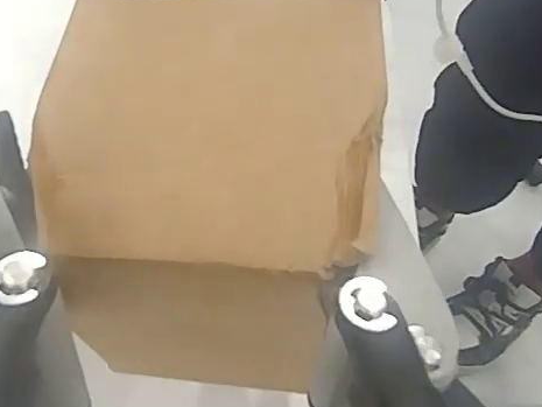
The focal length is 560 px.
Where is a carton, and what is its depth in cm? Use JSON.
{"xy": [209, 138], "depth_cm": 10.5}
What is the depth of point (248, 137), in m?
0.104
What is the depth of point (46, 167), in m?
0.104
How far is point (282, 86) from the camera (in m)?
0.109
